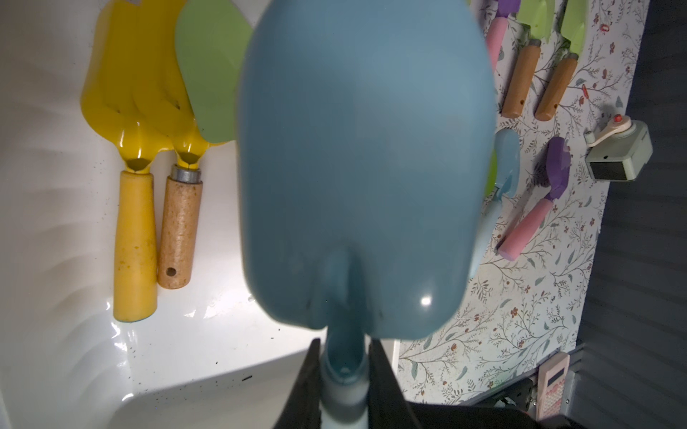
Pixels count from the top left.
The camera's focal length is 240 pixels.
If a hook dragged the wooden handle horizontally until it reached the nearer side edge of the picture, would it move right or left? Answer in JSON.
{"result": "left"}
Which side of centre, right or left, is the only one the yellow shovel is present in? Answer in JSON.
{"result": "left"}
